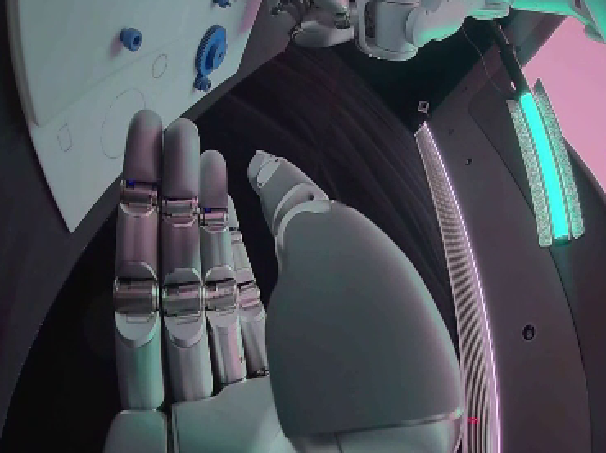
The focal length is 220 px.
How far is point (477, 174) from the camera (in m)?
1.756
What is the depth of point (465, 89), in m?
2.189
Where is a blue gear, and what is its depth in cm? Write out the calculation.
Location: (212, 49)
Edges: (200, 74), (223, 28)
Size in the image = √((223 - 200)² + (74 - 28)²) = 51 px
Real size ≈ 5.9 cm
Depth = focal length × real size / size in the image = 220 × 5.9 / 51 = 25.5 cm
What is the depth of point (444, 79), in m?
2.320
